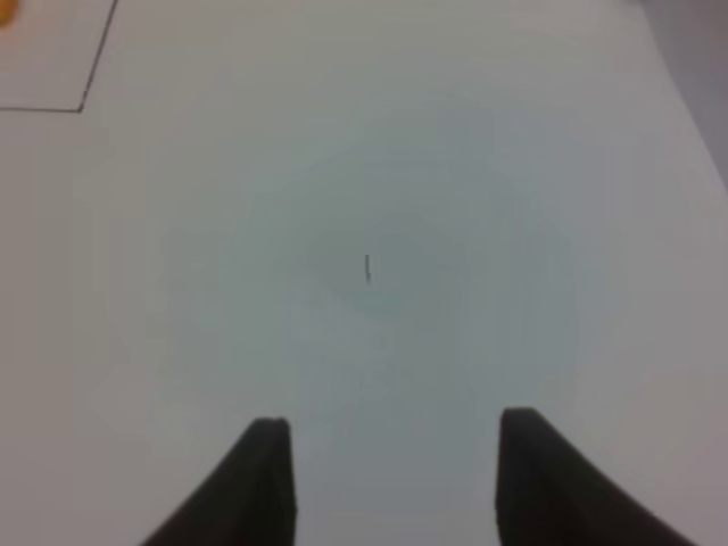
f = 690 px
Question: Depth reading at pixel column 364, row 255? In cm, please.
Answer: 43.7 cm

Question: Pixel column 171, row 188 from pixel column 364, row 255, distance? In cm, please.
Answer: 13.2 cm

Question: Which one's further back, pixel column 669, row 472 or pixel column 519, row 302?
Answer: pixel column 519, row 302

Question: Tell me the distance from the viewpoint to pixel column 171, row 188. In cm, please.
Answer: 44.8 cm

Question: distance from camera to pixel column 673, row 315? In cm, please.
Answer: 44.1 cm

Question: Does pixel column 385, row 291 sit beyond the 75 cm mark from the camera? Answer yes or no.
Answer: no

